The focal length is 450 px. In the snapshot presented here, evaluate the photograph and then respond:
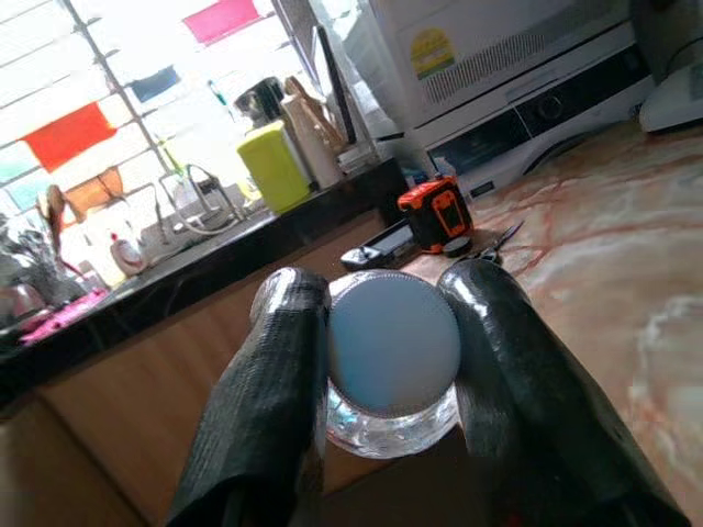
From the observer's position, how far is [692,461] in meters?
0.216

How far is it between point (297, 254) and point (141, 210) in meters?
0.744

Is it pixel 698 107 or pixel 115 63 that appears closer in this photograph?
pixel 698 107

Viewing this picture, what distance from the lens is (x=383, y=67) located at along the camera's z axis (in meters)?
0.989

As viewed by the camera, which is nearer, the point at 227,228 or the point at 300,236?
the point at 300,236

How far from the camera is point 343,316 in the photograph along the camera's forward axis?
89mm

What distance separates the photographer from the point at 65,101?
1.445 m

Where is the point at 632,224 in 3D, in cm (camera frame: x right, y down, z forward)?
(29.4, -3.9, 45.6)

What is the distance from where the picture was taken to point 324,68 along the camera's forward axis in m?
1.071

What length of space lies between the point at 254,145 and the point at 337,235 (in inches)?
12.26

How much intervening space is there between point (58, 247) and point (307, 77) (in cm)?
101.4

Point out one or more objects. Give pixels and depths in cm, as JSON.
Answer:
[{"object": "yellow-green container", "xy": [275, 166], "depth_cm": 112.9}, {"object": "orange tape measure", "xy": [437, 212], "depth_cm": 64.1}, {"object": "pale blue lid", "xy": [393, 342], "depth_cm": 8.7}]

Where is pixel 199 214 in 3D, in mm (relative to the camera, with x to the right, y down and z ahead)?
(-525, -161, 1497)

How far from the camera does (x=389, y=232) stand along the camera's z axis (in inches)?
30.16

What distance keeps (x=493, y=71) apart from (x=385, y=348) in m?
1.001

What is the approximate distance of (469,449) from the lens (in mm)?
84

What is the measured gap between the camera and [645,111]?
0.678 meters

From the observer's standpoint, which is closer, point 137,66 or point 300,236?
point 300,236
